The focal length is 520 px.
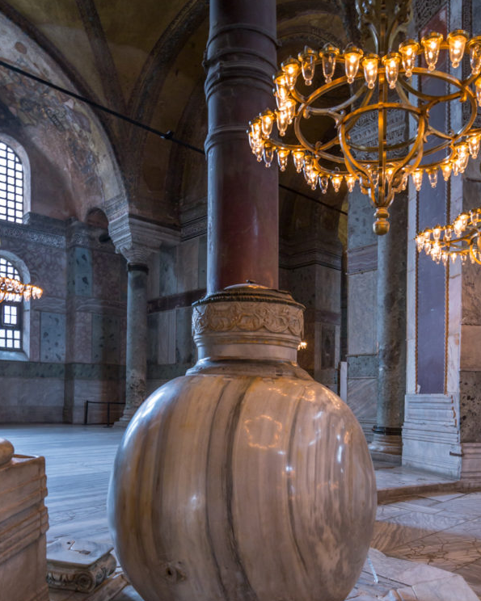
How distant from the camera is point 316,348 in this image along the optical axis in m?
16.4

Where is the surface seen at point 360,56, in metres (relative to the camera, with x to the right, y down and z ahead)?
(1.05, -2.12, 4.62)

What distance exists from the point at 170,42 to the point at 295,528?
15559 millimetres

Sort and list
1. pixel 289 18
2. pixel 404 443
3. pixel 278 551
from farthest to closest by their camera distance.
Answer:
pixel 289 18 → pixel 404 443 → pixel 278 551

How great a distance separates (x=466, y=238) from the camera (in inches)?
248

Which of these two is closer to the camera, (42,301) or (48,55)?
(48,55)

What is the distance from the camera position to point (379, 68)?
15.3 feet

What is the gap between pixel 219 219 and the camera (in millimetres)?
5156

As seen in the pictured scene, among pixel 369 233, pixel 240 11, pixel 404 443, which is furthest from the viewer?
pixel 369 233

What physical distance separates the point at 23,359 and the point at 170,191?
727 cm

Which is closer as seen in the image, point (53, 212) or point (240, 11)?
point (240, 11)

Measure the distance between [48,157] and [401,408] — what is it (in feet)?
49.9

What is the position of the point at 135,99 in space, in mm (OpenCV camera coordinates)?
(-2967, -5692, 15420)

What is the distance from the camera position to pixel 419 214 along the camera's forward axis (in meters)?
7.85

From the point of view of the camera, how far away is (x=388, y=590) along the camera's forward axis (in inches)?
83.8

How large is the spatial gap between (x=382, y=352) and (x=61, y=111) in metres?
12.7

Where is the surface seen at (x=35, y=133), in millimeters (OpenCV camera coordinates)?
(-6720, -5463, 17963)

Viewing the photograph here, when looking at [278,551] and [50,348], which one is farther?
[50,348]

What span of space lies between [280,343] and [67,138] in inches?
671

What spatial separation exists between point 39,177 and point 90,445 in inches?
443

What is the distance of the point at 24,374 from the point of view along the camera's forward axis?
17.1 meters

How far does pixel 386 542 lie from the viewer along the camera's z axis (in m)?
4.11

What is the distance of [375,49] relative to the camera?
5.25 meters
